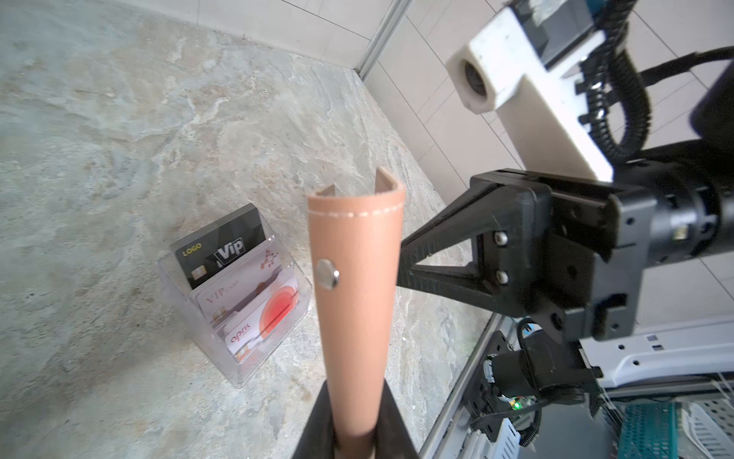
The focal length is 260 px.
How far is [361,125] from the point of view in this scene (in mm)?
608

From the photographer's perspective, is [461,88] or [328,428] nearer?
[328,428]

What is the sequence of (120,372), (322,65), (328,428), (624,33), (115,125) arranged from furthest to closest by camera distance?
(322,65) → (115,125) → (120,372) → (624,33) → (328,428)

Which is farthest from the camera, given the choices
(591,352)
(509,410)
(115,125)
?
(509,410)

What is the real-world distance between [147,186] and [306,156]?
23.1 centimetres

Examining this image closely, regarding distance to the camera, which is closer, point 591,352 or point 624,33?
point 624,33

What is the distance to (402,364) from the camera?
353mm

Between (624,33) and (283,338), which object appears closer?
(624,33)

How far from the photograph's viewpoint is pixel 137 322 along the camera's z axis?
21.7 centimetres

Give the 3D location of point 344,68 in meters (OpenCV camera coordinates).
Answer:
(-0.031, -0.439, 0.697)

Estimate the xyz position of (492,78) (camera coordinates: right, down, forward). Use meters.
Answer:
(0.058, -0.064, 0.108)

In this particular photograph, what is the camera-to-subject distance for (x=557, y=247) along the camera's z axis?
0.115 metres

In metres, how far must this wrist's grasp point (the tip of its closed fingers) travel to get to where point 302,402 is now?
0.202

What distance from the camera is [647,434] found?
50.4 centimetres

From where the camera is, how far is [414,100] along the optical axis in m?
0.714

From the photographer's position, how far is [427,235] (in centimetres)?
13.9

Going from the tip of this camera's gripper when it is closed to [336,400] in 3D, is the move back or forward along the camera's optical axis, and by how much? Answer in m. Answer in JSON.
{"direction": "back", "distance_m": 0.028}

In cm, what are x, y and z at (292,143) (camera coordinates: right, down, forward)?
(-10.7, -15.4, 43.3)

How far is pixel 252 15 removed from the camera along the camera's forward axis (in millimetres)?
504

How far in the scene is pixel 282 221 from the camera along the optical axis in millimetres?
348

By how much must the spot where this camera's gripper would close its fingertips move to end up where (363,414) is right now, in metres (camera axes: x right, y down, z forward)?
(0.002, -0.008, -0.029)

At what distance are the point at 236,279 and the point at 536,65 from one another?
0.808ft

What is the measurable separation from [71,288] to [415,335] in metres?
0.383

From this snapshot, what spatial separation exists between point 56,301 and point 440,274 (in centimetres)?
28.4

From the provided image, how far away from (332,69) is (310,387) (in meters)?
0.673

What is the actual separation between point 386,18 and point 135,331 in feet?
2.704

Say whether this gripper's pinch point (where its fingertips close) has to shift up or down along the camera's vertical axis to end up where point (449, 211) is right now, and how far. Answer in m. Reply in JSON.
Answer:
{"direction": "up", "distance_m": 0.066}
